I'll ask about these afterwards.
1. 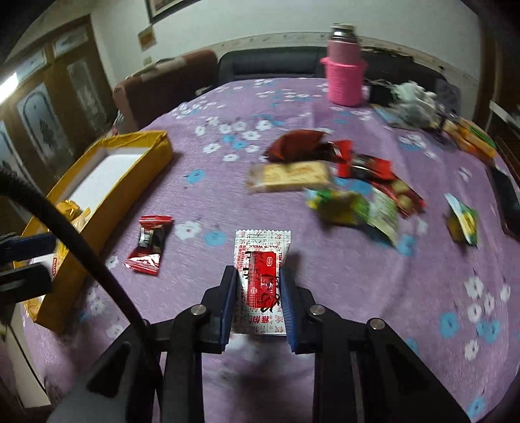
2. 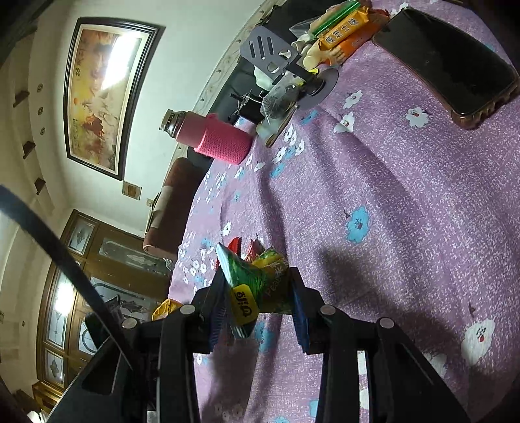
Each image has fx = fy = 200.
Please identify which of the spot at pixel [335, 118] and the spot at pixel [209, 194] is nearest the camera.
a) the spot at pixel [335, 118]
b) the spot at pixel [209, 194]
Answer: a
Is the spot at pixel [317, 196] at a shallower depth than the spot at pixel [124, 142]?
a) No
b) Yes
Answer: b
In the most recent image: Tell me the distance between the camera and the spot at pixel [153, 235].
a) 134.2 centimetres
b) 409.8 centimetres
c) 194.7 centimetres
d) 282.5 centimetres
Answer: a
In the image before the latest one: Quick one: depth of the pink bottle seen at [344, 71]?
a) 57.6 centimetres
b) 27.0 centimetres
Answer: b
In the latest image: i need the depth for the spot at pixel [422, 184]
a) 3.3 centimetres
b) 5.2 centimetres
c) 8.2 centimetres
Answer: c
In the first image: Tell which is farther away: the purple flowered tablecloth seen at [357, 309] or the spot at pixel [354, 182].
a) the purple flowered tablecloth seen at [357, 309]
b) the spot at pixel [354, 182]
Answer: b
